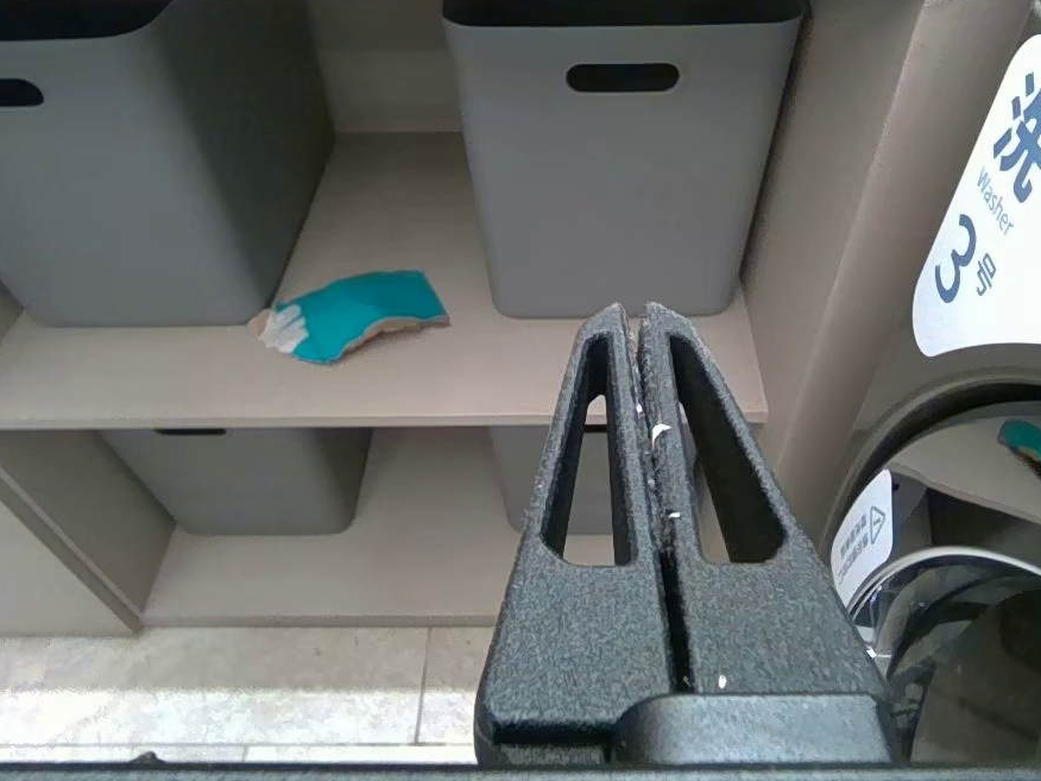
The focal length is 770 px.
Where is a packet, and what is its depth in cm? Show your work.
Position in the image: (355, 315)
Edges: (266, 345), (433, 288)
Size in pixels = sqrt((433 - 266)^2 + (345 - 288)^2) = 176 px
Real size: about 16.9 cm
Depth = focal length * real size / size in pixels = 770 * 16.9 / 176 = 73.9 cm
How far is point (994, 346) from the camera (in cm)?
30.0
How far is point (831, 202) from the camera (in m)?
0.494
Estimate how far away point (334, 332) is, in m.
0.722
